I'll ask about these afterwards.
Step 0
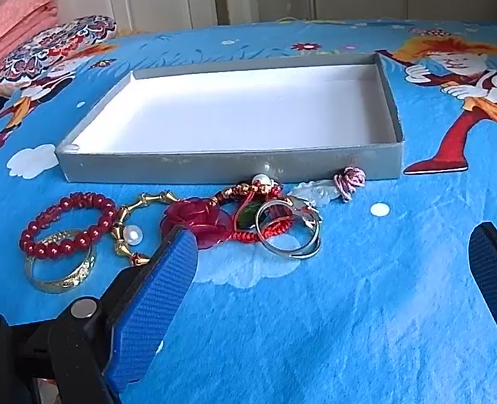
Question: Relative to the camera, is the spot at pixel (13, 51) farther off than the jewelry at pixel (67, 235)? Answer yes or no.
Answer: yes

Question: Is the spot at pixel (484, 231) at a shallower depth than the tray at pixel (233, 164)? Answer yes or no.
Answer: yes

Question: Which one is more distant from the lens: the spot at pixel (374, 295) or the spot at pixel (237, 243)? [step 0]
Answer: the spot at pixel (237, 243)

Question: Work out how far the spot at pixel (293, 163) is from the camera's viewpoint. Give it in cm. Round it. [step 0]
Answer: 26 centimeters

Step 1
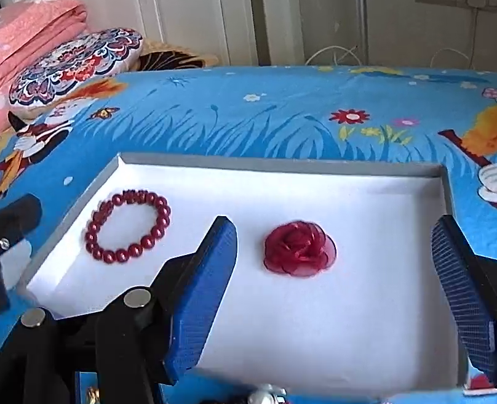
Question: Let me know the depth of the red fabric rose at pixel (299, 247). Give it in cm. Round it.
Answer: 24 centimeters

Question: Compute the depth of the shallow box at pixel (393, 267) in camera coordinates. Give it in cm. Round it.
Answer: 23 centimeters

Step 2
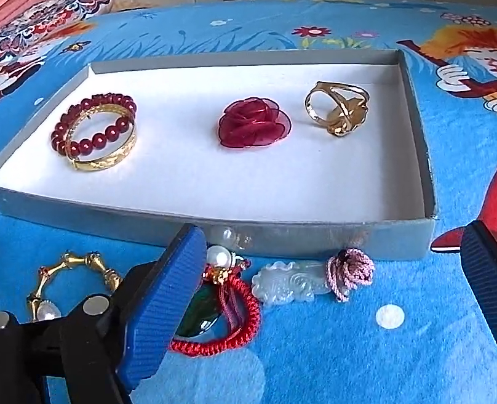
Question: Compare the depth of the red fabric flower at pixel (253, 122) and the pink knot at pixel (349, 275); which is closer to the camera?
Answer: the pink knot

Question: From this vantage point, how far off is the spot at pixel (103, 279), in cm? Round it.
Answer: 19 centimeters

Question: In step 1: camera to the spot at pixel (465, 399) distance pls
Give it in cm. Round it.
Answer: 16 centimeters

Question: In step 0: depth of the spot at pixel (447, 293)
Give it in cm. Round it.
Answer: 18 centimeters

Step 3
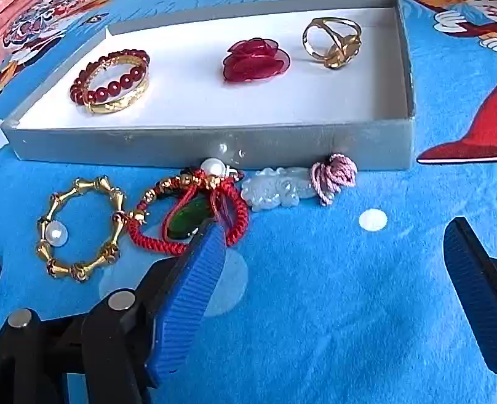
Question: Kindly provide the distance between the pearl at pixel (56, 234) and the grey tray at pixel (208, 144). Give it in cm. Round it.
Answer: 10 centimeters

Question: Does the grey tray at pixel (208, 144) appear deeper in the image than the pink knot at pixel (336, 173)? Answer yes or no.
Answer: yes

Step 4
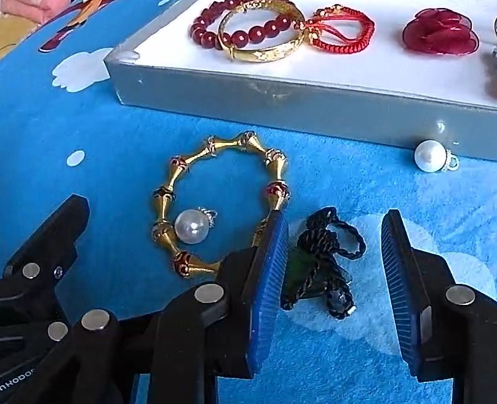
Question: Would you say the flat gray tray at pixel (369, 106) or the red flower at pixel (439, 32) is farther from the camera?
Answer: the red flower

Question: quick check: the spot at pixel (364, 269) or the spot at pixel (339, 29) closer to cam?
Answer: the spot at pixel (364, 269)

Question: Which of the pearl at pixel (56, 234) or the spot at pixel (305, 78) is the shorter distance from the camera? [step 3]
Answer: the pearl at pixel (56, 234)

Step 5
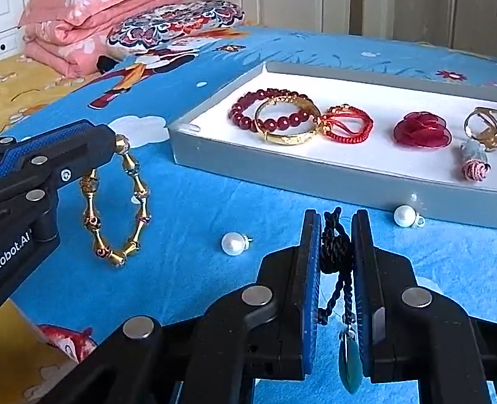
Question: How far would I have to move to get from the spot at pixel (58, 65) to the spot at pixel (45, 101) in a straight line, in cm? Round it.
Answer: 26 centimeters

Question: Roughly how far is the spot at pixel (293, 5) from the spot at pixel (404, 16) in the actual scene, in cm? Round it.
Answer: 33 centimeters

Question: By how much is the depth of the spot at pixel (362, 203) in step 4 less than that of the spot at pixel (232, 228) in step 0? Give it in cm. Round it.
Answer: 9 centimeters

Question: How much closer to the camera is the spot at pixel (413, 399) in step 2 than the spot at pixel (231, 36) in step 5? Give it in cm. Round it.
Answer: 47 centimeters

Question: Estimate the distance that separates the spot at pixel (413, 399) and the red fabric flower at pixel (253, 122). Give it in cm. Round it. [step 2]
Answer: 18 centimeters

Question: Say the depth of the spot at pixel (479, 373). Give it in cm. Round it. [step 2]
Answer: 13 centimeters

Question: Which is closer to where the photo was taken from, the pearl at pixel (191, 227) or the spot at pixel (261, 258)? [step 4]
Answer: the spot at pixel (261, 258)

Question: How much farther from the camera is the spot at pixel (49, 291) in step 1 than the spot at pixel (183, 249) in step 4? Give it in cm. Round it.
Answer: 12 centimeters

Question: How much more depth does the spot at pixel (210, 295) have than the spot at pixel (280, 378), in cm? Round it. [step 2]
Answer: 3 centimeters

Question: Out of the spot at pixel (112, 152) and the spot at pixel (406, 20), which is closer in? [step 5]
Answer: the spot at pixel (112, 152)

